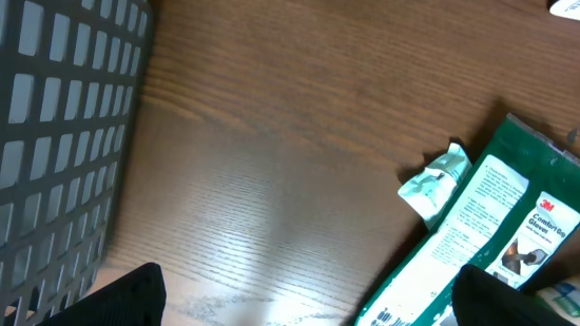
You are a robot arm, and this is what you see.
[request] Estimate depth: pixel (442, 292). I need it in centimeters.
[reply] Depth: 35.8cm.
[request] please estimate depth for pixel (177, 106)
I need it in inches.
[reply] Its depth is about 14.7in.
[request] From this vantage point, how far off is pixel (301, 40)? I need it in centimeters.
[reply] Roughly 35.8cm.
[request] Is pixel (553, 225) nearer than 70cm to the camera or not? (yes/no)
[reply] Yes
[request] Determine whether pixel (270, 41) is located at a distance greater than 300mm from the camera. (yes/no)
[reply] Yes
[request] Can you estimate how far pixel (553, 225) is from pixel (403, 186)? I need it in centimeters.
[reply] About 15.6cm.
